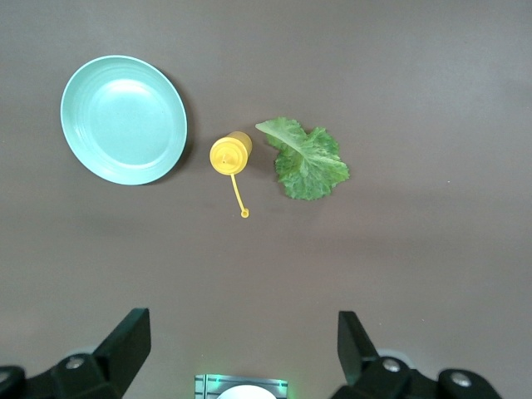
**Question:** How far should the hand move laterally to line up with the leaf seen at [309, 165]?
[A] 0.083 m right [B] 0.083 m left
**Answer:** A

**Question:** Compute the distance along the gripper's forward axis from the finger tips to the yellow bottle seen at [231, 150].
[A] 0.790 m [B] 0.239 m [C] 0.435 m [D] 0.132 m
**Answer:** B

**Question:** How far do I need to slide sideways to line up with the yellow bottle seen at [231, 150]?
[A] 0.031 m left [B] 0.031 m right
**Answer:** A

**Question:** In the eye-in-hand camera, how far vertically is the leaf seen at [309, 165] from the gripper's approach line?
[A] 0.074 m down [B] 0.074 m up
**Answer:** B

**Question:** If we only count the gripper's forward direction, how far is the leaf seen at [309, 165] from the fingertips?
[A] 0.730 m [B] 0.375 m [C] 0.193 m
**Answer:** B

